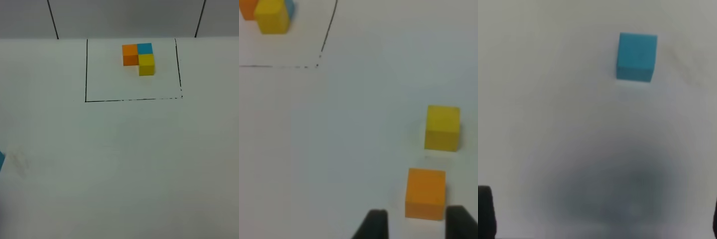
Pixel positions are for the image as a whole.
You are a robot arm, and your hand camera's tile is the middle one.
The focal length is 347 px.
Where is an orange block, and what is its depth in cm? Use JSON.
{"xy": [426, 194], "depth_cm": 36.2}
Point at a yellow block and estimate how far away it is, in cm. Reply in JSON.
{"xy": [442, 127], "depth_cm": 41.3}
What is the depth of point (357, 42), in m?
0.579
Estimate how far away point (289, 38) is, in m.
0.587
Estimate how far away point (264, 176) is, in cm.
41.8
